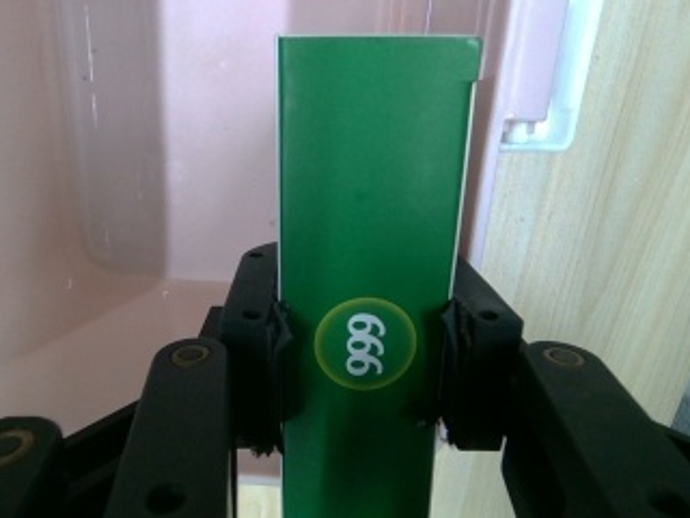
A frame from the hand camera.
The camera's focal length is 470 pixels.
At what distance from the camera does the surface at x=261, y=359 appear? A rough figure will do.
Somewhere near 3 inches.
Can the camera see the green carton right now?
Yep.
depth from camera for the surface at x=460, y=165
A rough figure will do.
Estimated at 3 inches.
